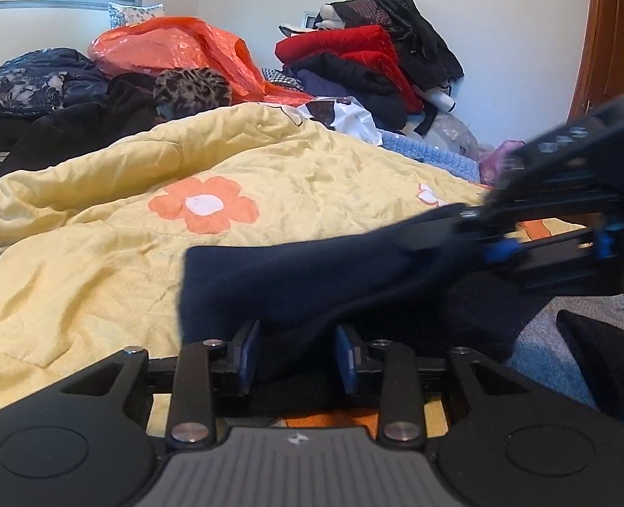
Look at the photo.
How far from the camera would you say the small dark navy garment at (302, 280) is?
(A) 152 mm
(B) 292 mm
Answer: A
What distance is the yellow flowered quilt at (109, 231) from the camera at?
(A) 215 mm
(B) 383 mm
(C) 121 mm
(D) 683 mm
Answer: A
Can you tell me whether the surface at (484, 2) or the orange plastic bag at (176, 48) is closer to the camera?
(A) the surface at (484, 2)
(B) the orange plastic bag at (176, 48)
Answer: B
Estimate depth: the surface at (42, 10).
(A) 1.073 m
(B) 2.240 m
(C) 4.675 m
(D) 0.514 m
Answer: A
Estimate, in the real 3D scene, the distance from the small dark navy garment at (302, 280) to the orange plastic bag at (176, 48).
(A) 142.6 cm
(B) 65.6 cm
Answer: B
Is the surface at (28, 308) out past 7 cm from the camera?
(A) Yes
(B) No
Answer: A
